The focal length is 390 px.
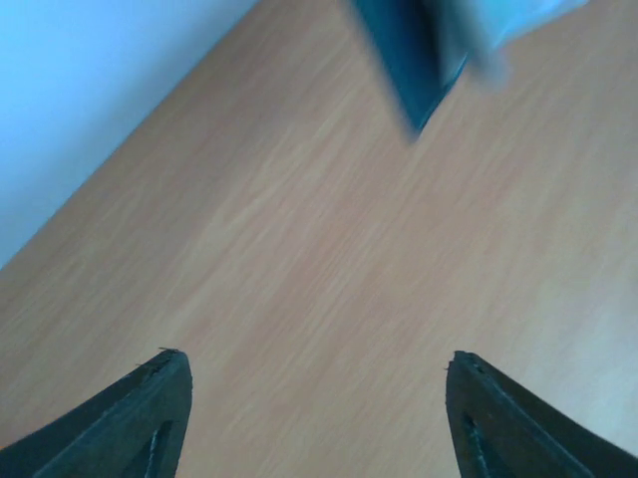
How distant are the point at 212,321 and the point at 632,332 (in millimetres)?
377

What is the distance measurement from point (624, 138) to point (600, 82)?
8.0 cm

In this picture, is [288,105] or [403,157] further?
[288,105]

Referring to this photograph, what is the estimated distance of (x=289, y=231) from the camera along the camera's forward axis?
0.403 metres

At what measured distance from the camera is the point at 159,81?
472mm

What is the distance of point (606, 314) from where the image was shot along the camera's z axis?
0.345 metres

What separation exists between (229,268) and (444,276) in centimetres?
21.0

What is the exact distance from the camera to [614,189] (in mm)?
391

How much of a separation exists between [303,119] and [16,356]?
1.258 ft

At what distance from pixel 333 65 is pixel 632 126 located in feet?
1.122

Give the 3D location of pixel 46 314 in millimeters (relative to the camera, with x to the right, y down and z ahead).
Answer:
(-271, 79, 389)

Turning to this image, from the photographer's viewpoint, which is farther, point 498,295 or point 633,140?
point 633,140

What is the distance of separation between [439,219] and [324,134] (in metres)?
0.161

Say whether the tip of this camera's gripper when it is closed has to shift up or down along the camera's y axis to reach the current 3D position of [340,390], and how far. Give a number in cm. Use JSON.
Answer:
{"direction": "down", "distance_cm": 10.1}

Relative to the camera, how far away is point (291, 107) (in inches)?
18.39

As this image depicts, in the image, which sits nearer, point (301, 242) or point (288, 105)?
point (301, 242)

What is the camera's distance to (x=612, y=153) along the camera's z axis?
407 millimetres

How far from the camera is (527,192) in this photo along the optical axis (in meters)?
0.398

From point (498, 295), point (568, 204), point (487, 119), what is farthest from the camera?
point (487, 119)

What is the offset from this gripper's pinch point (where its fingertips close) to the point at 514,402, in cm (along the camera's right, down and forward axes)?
(3.4, -0.5, -2.8)

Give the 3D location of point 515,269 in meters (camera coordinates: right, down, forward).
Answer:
(0.190, 0.032, 0.368)

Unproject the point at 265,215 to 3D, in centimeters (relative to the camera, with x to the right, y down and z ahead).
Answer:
(-5.3, -2.2, 41.3)

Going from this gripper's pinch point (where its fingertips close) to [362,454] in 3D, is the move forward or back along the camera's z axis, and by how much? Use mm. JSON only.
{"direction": "forward", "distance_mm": 223}

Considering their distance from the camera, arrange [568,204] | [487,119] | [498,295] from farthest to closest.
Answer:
[487,119]
[568,204]
[498,295]

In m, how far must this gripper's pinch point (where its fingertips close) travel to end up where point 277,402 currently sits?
0.271

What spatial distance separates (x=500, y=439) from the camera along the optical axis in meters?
0.071

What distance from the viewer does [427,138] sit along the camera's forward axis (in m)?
0.434
